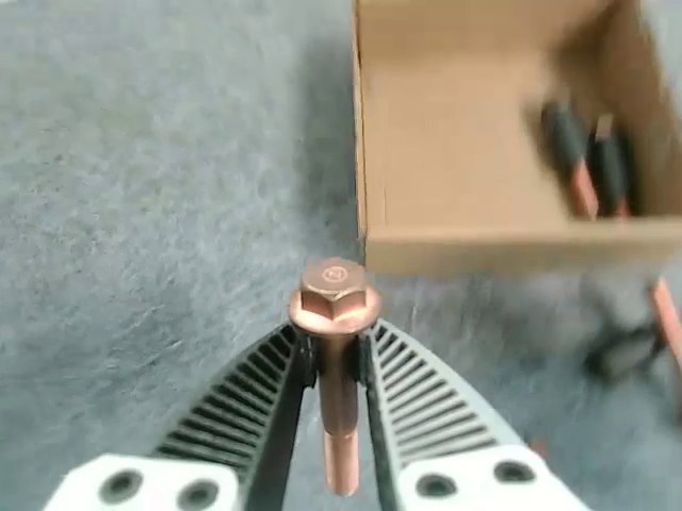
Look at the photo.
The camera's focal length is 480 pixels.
How long would a straight line from the copper bolt located at (337, 389) to the spot at pixel (514, 464) be? Roughly is fine.
=> They're about 2 inches apart.
